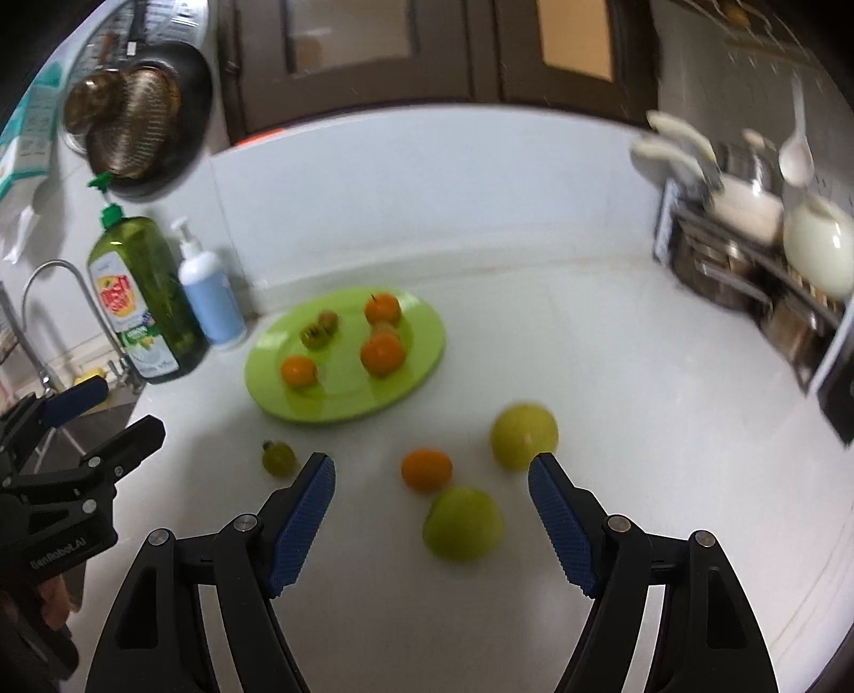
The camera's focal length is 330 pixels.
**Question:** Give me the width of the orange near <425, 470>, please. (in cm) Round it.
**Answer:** Looks like 4 centimeters.

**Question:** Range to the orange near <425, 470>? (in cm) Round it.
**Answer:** It's roughly 22 centimeters from the lens.

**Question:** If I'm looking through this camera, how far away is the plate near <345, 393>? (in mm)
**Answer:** 303 millimeters.

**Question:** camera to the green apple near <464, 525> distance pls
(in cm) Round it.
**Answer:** Estimated at 17 centimeters.

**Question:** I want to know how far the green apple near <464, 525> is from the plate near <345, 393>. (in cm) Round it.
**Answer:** I'd say 18 centimeters.

